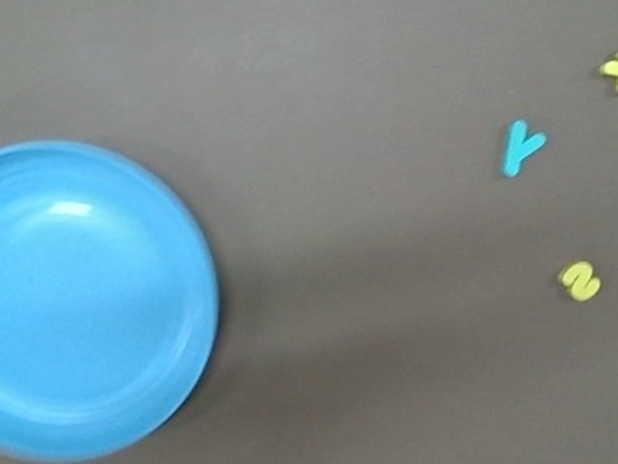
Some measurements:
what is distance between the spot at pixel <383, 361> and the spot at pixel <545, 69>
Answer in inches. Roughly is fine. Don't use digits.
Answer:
eight inches
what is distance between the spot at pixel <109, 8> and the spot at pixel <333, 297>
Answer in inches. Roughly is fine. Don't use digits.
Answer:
nine inches
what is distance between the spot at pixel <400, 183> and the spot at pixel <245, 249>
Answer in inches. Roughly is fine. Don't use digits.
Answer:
four inches
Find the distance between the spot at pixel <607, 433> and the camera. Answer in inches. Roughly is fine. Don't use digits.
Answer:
nineteen inches
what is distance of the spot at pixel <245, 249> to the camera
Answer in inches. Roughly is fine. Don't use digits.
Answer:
eighteen inches
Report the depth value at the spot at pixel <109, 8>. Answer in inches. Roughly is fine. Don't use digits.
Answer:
seventeen inches
